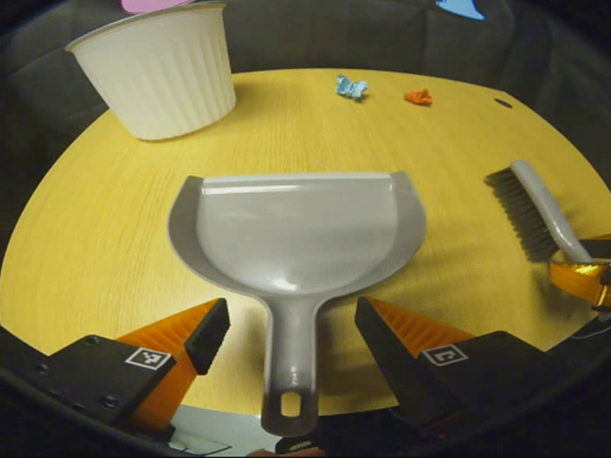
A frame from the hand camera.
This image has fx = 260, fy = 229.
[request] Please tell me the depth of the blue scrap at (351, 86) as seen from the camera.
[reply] 30.5 centimetres, roughly.
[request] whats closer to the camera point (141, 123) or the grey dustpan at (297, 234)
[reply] It looks like the grey dustpan at (297, 234) is nearer.
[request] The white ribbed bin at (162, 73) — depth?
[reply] 17.5 centimetres from the camera.
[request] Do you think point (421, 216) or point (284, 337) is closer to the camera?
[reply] Point (284, 337) is nearer.
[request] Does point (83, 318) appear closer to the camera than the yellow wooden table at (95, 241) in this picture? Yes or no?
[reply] yes
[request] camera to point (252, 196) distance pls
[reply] The camera is 19.1 centimetres from point (252, 196).
